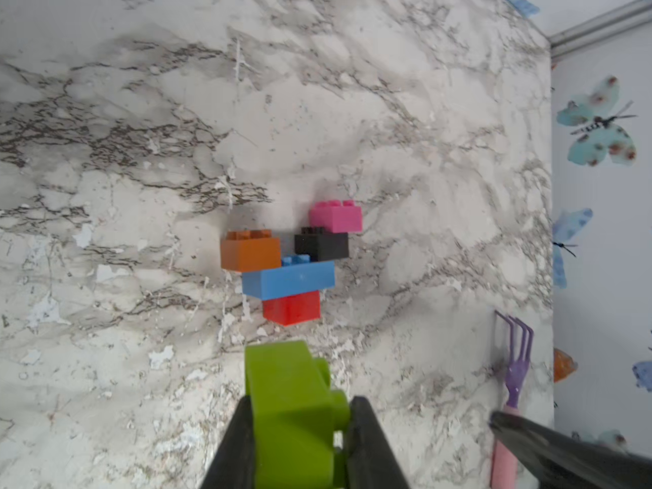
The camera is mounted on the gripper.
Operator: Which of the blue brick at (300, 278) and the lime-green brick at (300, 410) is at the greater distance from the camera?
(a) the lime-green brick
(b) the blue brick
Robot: b
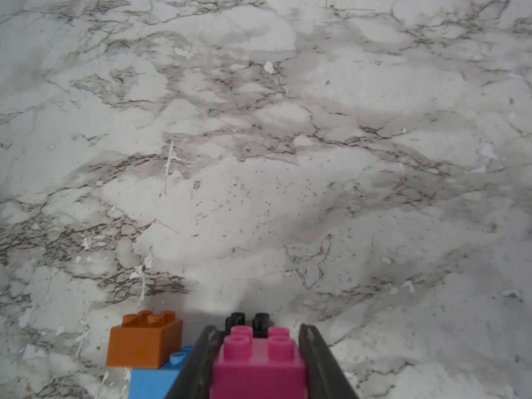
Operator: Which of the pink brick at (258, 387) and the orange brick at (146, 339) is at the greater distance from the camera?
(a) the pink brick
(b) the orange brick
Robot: b
